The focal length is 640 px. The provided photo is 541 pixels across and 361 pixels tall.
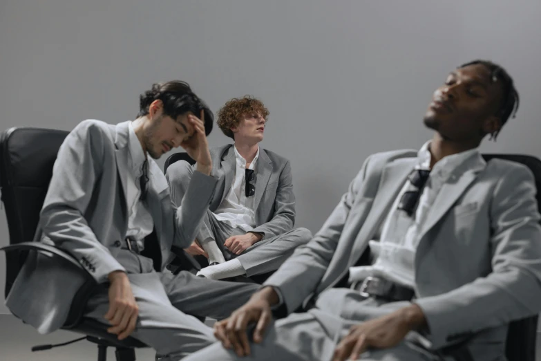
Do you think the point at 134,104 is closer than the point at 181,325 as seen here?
No

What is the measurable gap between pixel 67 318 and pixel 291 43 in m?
3.14

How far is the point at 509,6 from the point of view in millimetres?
4512

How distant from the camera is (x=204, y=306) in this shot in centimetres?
245

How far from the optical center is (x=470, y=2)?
4.55 m

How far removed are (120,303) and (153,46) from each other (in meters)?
3.21

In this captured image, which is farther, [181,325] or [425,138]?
[425,138]

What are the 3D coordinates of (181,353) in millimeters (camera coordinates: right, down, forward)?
(-291, 563, 2088)

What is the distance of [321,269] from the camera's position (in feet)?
6.12

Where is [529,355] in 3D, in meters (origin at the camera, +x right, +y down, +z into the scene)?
(0.69, 0.46, 1.69)

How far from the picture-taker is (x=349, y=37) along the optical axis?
4.71 meters

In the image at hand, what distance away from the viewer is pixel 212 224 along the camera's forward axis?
3602mm

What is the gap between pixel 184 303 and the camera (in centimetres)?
243

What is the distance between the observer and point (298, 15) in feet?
15.6

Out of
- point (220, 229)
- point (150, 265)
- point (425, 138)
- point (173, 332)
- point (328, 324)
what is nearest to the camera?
point (328, 324)

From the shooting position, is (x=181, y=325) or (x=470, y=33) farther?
(x=470, y=33)

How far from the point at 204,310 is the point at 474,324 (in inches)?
47.9

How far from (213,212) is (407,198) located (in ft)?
6.95

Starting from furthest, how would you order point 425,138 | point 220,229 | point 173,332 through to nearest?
point 425,138, point 220,229, point 173,332

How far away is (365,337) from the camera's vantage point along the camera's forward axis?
145cm

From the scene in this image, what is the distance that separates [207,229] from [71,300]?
57.3 inches

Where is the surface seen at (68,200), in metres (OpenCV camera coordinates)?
(-0.69, 0.07, 2.18)

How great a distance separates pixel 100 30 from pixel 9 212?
9.63 feet
